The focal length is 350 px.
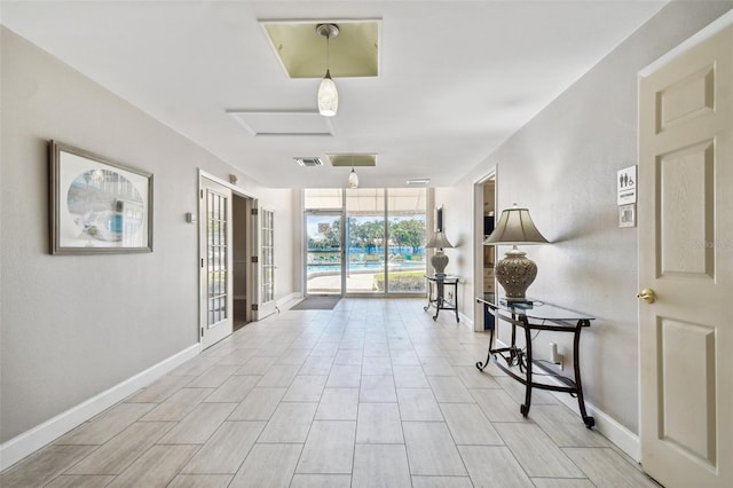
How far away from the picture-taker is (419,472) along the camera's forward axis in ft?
6.10

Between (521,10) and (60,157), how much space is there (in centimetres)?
285

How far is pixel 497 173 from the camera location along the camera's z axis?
4.15 metres

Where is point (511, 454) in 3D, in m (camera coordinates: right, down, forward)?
(0.84, 1.23, 2.03)

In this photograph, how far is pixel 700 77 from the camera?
1.55m

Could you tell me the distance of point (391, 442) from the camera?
2.14 m

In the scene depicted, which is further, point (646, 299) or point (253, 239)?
point (253, 239)

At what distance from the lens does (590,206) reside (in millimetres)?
2377

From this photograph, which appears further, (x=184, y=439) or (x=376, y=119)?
(x=376, y=119)

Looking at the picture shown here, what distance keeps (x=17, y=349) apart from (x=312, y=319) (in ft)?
13.8

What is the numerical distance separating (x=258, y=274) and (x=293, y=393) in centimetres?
335

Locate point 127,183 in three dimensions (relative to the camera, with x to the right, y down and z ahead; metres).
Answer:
(-1.96, -0.49, 2.85)

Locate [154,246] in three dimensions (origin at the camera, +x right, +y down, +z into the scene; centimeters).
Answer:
(-197, 3, 323)

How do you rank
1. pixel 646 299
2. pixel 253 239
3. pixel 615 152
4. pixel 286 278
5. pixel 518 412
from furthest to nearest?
pixel 286 278 → pixel 253 239 → pixel 518 412 → pixel 615 152 → pixel 646 299

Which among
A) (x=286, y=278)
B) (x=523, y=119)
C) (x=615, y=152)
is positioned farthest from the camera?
(x=286, y=278)

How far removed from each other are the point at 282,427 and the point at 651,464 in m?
2.10

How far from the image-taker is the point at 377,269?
8.59m

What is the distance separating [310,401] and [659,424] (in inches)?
84.8

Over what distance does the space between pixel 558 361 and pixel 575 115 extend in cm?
187

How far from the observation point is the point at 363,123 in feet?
10.9

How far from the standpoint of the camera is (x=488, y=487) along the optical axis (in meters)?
1.74

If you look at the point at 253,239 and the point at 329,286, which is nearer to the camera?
the point at 253,239

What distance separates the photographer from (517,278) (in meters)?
2.84
